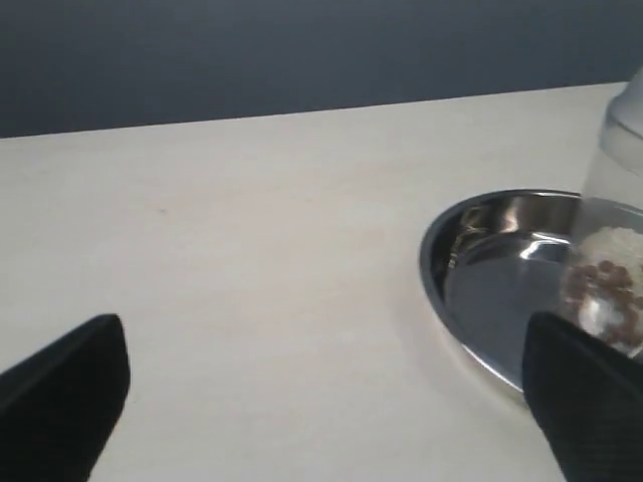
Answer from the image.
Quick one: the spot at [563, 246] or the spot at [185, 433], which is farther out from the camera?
The spot at [563, 246]
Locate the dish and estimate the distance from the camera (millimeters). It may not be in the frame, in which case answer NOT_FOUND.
[472, 291], 374 mm
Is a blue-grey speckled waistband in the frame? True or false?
False
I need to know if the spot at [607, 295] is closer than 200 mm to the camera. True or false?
False
